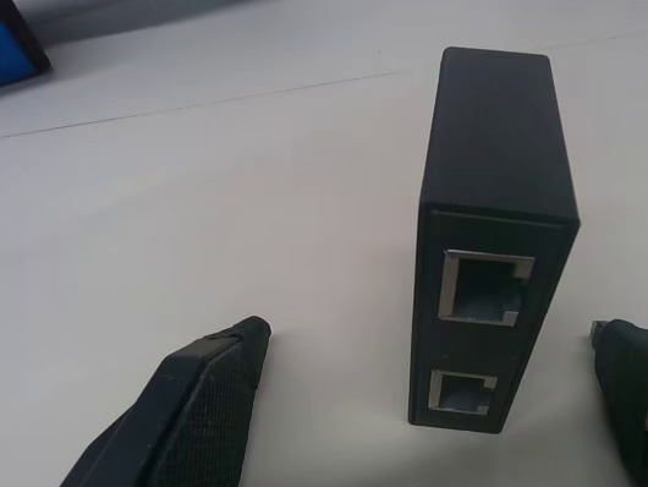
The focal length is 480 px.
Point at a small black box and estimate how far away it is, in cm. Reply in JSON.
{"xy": [493, 220], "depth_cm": 6.0}
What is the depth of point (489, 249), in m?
0.063
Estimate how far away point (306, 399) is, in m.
0.097
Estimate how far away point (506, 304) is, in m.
0.068
